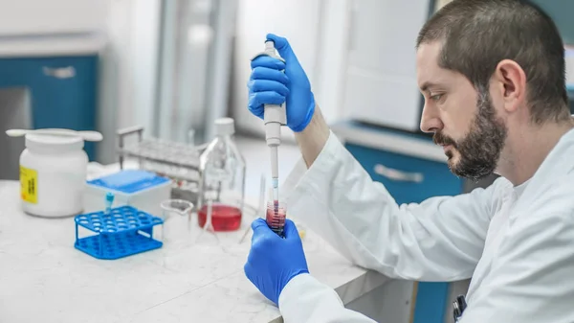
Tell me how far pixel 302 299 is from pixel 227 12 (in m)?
2.34

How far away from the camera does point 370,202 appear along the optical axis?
1.51m

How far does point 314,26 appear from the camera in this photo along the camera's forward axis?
11.1ft

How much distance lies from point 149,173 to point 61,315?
545 mm

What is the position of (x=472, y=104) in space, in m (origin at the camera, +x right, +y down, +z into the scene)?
(0.30, -0.09, 1.23)

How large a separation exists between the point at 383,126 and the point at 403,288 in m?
1.15

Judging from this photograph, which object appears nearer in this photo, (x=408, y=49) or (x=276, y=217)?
(x=276, y=217)

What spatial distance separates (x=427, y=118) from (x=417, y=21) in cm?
129

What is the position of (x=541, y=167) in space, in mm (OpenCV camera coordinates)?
(408, 9, 1207)

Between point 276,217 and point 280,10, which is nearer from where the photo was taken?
point 276,217

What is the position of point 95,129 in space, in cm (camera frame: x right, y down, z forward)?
(-83, -14, 326)

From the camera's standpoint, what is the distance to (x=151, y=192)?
1.58 metres

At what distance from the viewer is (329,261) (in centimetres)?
149

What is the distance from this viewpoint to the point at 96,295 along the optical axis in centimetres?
122

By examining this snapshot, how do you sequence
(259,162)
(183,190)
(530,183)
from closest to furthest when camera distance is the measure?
(530,183) → (183,190) → (259,162)

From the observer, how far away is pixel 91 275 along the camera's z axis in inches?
51.0

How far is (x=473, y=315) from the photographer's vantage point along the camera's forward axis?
111cm

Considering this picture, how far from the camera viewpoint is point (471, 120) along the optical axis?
1235 mm

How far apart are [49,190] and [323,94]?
6.48 feet

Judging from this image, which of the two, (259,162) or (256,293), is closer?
(256,293)

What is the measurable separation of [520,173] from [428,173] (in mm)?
1221

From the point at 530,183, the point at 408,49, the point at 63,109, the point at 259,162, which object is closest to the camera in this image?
the point at 530,183

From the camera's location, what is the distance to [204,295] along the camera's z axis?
1258mm
